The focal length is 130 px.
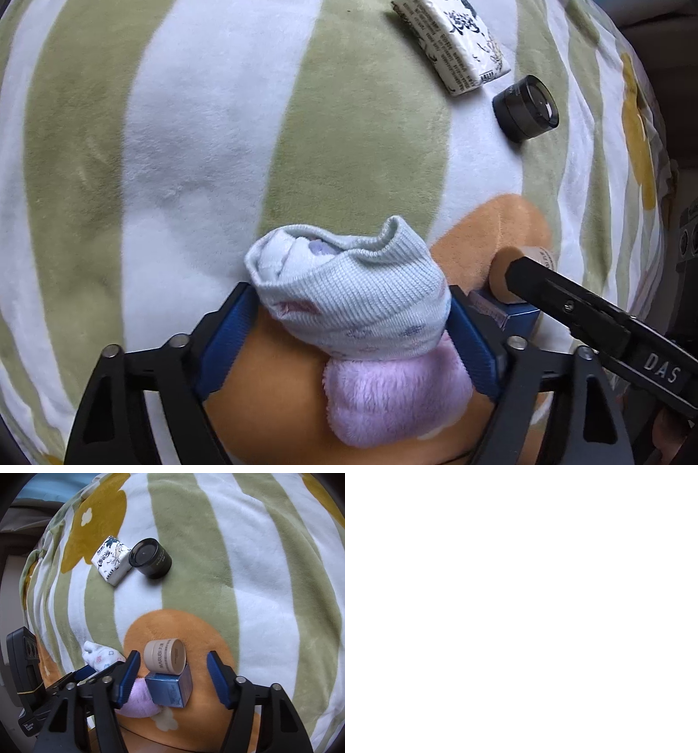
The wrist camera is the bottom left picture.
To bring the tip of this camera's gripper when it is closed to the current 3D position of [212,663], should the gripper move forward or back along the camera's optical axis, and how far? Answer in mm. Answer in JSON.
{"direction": "back", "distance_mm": 28}

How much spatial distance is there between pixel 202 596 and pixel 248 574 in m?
0.05

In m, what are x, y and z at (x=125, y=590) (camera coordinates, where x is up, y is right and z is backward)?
(0.036, -0.056, -0.150)

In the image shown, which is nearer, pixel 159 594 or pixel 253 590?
pixel 253 590

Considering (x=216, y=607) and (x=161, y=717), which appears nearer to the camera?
(x=216, y=607)

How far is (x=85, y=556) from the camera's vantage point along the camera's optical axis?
0.20 meters

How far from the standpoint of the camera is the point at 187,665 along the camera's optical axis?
0.429 ft

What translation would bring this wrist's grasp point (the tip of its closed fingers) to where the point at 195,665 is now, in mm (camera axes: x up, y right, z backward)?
(-10, 23, -2)

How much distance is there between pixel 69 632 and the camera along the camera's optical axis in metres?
0.22

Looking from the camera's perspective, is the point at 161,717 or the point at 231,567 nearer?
the point at 231,567

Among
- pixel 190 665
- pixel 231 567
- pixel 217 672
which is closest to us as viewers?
pixel 217 672

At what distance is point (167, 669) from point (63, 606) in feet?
0.83

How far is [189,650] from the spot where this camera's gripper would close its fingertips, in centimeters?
1.7

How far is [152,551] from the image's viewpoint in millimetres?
112

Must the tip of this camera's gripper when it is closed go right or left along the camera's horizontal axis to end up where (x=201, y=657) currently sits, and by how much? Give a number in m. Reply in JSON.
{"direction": "right", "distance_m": 0.027}

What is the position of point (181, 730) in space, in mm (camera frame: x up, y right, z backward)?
(-151, 12, -135)

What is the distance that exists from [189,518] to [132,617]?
13.2cm

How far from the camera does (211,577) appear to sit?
117mm

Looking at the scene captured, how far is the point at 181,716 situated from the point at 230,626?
0.13m

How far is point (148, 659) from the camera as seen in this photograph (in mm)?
117

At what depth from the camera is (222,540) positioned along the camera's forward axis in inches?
4.23

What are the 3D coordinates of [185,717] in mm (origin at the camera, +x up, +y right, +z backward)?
(-121, 17, -133)

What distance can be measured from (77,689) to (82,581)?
19.3cm

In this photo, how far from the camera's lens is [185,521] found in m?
0.12

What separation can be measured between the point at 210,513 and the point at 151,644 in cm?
15.3

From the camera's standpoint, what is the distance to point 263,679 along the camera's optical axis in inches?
3.90

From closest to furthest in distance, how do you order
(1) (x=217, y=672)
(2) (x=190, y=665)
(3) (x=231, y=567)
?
1. (1) (x=217, y=672)
2. (3) (x=231, y=567)
3. (2) (x=190, y=665)
